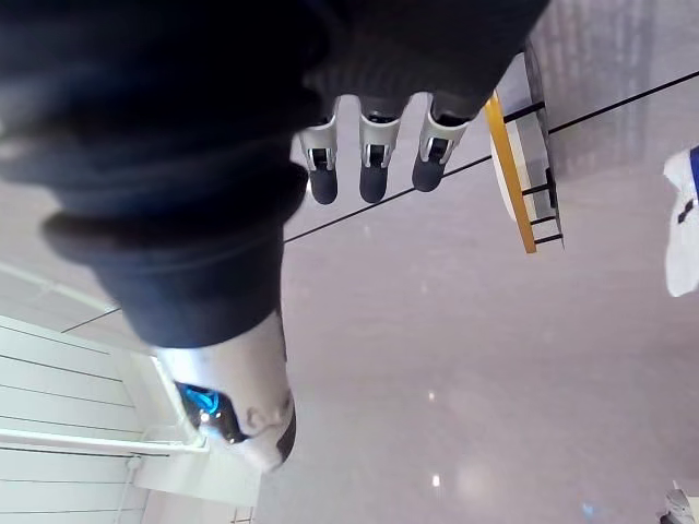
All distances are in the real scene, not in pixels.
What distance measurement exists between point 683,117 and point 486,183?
234 mm

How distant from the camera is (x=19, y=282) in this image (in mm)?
754

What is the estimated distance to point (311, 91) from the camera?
0.049 metres

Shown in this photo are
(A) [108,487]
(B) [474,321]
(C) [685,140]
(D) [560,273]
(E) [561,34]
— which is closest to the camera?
(E) [561,34]

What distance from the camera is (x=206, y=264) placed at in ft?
0.190

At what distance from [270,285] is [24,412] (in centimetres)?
227.2

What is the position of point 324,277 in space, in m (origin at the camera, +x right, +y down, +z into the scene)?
(-0.036, 0.011, 0.757)

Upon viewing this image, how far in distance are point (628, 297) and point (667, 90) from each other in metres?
0.514

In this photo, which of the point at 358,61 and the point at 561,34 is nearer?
the point at 358,61

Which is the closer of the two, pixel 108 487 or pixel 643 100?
pixel 643 100

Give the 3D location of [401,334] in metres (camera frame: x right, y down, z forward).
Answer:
(0.183, 0.186, 0.998)

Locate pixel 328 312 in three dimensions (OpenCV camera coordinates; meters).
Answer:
(-0.034, 0.109, 0.907)

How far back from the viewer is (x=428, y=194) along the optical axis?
0.533m

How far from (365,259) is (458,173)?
258mm

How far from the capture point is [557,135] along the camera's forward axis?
0.437 meters

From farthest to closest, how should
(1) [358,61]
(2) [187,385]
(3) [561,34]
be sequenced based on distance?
(3) [561,34]
(2) [187,385]
(1) [358,61]

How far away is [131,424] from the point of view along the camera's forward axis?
2110 millimetres

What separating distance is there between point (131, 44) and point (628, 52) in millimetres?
505

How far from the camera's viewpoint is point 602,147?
0.446m

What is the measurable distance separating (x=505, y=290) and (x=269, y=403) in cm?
76.3

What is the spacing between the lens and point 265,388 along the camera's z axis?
0.089 metres

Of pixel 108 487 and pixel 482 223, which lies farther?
pixel 108 487

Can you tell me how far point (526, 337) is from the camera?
0.951 metres
